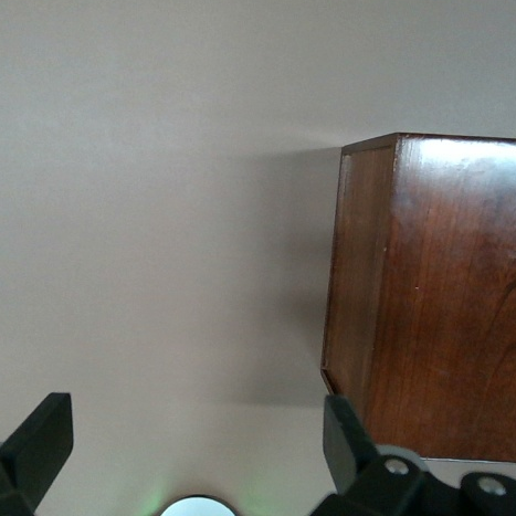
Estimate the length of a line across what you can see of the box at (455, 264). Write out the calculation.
Actual size ≈ 33.8 cm
Edges: (445, 456), (462, 137)
Apparent size = √((462 - 445)² + (456 - 137)²) = 319 px
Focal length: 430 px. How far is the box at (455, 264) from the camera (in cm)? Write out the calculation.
Distance = focal length · actual size / apparent size = 430 · 33.8 / 319 = 45.6 cm
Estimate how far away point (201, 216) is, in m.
0.634
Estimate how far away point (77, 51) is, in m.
0.595
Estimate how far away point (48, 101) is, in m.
0.608
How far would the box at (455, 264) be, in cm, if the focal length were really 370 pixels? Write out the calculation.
Distance = focal length · actual size / apparent size = 370 · 33.8 / 319 = 39.2 cm
